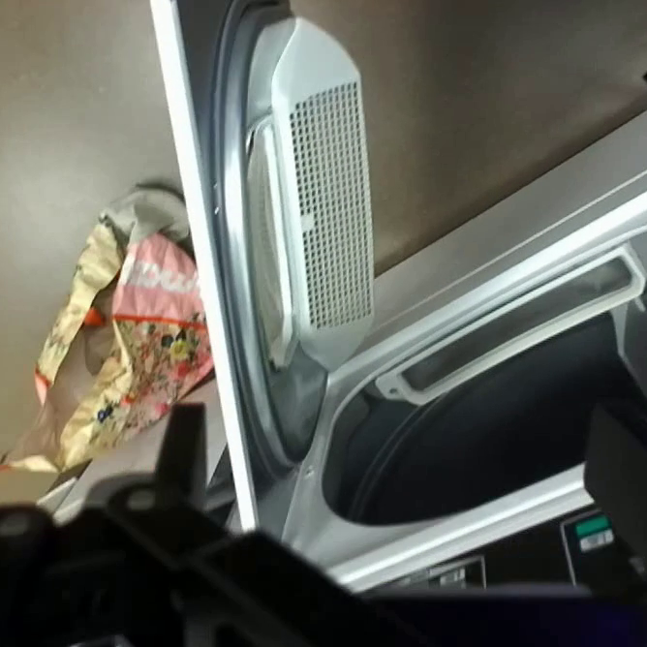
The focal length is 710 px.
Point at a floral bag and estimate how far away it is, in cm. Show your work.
Location: (159, 361)
Endpoints: (82, 466), (174, 243)
Apparent size = √((174 - 82)² + (466 - 243)²) = 241 px
Real size ≈ 48.5 cm
Distance from the camera = focal length × real size / apparent size = 710 × 48.5 / 241 = 142.9 cm
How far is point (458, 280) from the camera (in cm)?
106.7
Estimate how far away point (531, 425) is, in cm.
112.4
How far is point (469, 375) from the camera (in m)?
1.068
